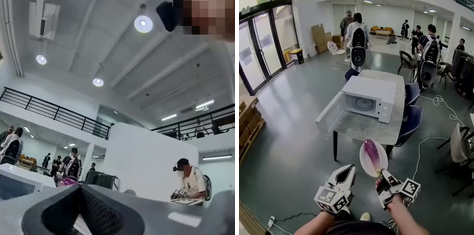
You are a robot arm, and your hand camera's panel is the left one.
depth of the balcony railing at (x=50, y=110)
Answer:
4.01 metres
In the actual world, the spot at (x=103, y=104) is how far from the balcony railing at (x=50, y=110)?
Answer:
2.89 metres
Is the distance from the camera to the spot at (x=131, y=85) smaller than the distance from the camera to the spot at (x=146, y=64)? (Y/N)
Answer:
N
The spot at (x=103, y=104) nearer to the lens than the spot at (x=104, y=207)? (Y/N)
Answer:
N
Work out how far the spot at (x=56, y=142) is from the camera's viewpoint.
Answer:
5.06 metres
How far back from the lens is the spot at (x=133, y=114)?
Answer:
6.70 metres
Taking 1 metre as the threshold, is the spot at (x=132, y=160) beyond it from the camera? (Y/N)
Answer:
Y
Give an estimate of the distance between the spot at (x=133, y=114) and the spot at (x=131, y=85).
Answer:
1.78 metres
